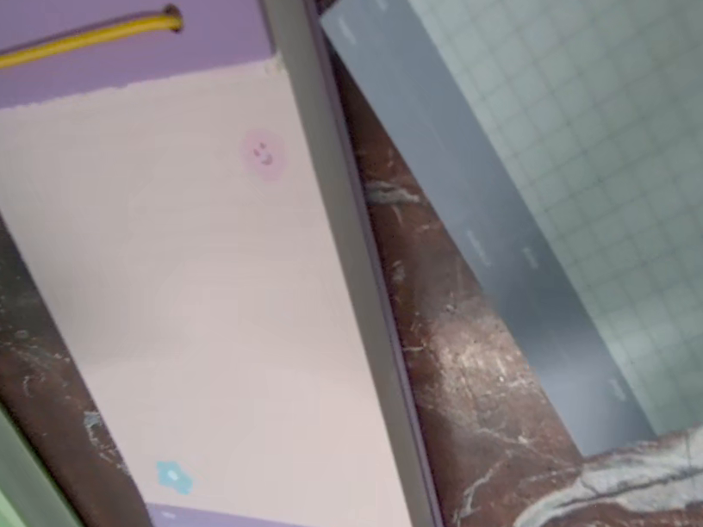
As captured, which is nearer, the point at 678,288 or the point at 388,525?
the point at 678,288

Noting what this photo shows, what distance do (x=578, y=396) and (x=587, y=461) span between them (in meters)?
0.030

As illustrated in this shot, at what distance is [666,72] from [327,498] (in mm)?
118

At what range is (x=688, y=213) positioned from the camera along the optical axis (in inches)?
3.19

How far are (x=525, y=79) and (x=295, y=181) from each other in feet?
0.153

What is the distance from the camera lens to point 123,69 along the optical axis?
0.120 meters

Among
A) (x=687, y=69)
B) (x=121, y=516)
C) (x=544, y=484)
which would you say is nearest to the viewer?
(x=687, y=69)

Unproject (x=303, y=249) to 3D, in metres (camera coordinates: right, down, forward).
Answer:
(-0.008, -0.003, 0.119)

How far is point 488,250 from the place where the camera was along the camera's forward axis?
0.102 meters

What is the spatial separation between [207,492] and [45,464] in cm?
10.4

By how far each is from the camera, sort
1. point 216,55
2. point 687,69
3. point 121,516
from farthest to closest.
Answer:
point 121,516
point 216,55
point 687,69

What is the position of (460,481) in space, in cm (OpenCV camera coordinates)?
(2.8, 5.2, 14.6)

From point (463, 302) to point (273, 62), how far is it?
0.190 feet

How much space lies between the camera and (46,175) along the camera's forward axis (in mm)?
146

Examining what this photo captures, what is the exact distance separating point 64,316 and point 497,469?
0.116 m

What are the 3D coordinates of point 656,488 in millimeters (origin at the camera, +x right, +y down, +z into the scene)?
(68, 47, 118)

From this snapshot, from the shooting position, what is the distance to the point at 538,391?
4.86 inches

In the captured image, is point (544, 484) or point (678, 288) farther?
point (544, 484)

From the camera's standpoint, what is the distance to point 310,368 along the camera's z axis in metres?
0.131

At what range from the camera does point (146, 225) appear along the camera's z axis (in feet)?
0.450

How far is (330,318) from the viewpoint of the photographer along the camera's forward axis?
123mm

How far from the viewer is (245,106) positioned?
0.112 m

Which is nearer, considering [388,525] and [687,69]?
[687,69]
